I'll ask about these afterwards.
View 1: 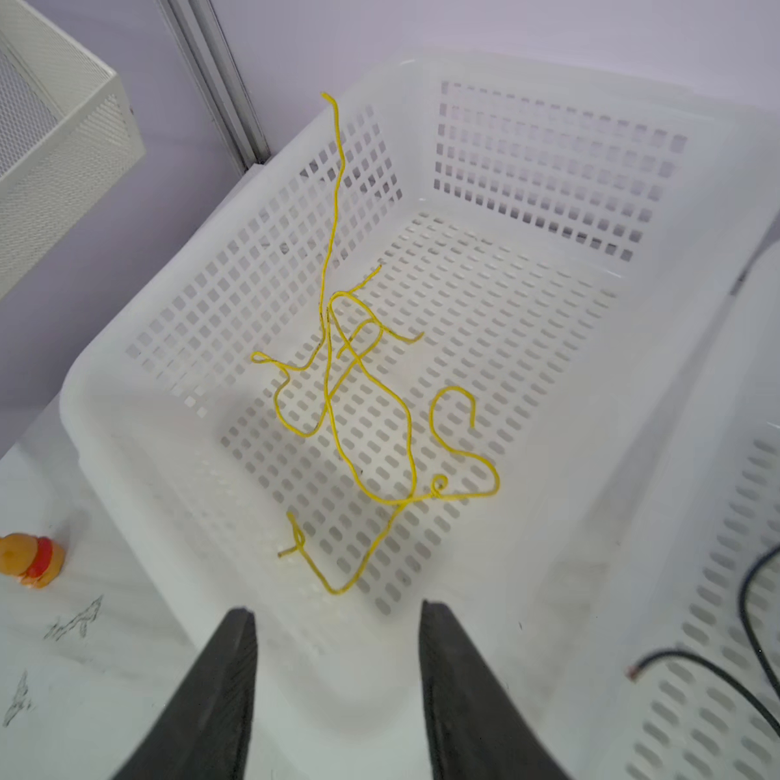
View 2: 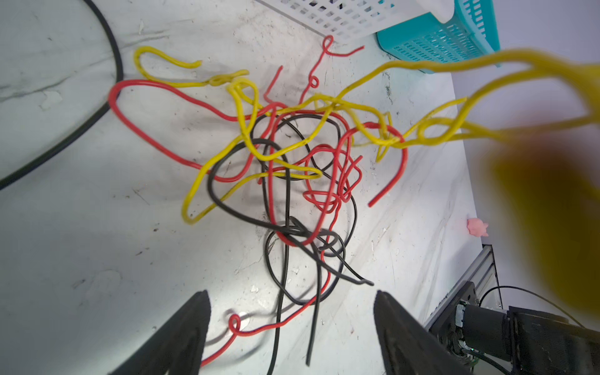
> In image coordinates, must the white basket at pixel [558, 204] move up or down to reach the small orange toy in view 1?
down
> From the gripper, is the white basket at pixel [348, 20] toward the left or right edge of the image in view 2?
right
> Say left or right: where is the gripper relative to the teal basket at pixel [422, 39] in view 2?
left
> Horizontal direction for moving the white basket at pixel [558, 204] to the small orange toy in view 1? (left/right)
left
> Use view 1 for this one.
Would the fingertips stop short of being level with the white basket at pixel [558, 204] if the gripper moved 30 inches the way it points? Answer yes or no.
No
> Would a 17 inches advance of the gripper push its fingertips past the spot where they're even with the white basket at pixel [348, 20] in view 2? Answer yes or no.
Yes
